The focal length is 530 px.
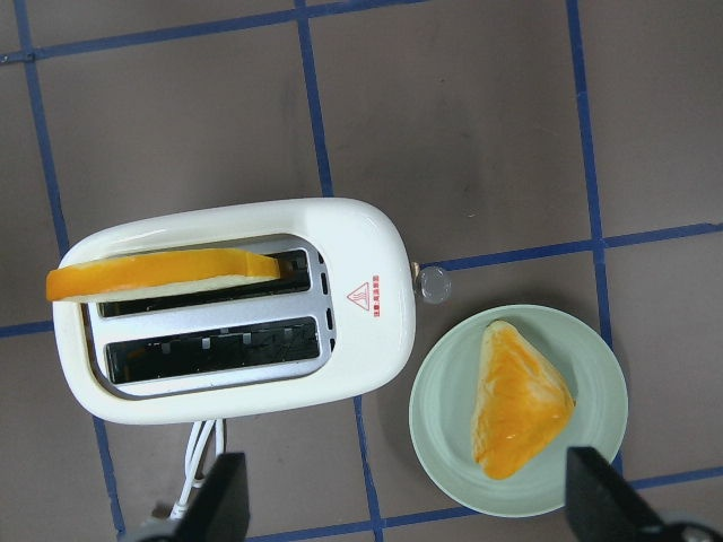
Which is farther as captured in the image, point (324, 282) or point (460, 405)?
point (460, 405)

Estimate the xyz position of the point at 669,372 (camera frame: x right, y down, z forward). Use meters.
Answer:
(0.288, 0.095, 0.495)

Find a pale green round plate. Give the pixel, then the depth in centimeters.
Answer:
[440, 430], 49.2 centimeters

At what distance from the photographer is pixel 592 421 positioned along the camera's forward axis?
48.9 cm

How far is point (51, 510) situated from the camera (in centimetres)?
50.3

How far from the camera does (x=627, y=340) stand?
49.1 centimetres

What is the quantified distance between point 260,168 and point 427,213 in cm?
15.6

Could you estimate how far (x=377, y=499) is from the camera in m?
0.503

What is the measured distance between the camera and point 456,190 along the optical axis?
0.475m

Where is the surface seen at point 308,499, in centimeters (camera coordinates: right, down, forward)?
(-5.2, 21.9, 50.2)

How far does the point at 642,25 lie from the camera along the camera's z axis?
1.519 feet

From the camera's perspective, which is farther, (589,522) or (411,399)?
(411,399)

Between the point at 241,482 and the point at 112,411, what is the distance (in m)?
0.221

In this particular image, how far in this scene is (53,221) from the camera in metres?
0.475

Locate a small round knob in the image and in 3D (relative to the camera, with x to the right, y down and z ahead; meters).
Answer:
[433, 285], at (0.045, 0.009, 0.339)

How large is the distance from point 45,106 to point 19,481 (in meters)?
0.354

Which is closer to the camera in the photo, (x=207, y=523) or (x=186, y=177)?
(x=207, y=523)

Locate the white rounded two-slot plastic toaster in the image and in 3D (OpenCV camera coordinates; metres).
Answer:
(374, 350), at (0.006, 0.048, 0.319)

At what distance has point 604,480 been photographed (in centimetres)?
12.4

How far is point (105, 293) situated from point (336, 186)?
26.4cm
